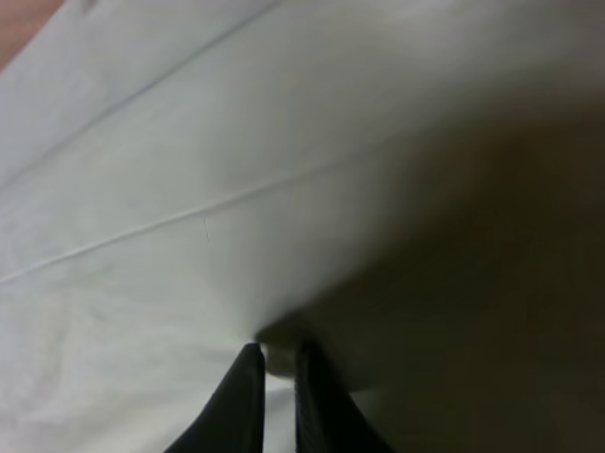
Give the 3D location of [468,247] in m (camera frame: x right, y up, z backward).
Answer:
(0.033, -0.004, -0.082)

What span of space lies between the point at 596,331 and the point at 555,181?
27 millimetres

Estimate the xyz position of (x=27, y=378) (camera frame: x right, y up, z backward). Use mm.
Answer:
(-123, -68, -175)

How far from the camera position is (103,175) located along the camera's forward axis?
0.462ft

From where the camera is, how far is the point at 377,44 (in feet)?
0.295

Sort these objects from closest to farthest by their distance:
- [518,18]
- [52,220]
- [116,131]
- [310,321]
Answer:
[518,18] < [310,321] < [116,131] < [52,220]

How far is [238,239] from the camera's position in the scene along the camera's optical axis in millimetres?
111

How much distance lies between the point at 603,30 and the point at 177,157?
10.3 cm

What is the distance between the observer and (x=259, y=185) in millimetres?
107

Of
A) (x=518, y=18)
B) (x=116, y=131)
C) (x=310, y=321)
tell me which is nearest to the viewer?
(x=518, y=18)

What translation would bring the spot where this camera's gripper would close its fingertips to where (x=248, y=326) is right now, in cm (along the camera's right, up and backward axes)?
(-0.9, 0.7, -1.6)

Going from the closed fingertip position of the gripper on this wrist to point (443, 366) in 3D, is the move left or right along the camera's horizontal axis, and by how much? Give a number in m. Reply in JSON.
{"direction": "right", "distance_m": 0.034}

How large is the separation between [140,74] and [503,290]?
0.120 m

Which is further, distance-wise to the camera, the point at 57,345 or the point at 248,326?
the point at 57,345

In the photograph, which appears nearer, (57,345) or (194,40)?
(194,40)

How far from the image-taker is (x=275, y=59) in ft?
0.338

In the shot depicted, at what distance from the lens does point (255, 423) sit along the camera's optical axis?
6.9 cm

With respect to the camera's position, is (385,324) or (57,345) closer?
(385,324)

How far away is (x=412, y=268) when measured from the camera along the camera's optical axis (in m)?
0.088

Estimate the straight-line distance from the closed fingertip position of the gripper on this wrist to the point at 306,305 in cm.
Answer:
1.8

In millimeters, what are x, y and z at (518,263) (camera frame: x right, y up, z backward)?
(40, -7, -78)

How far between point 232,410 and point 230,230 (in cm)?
5.8

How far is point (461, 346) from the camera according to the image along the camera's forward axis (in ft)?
0.274

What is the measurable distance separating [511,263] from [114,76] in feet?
0.434

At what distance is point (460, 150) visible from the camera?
0.270ft

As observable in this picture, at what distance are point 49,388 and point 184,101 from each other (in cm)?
13.4

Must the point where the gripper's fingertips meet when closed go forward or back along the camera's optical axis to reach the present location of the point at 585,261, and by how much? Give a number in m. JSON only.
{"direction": "back", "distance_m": 0.022}
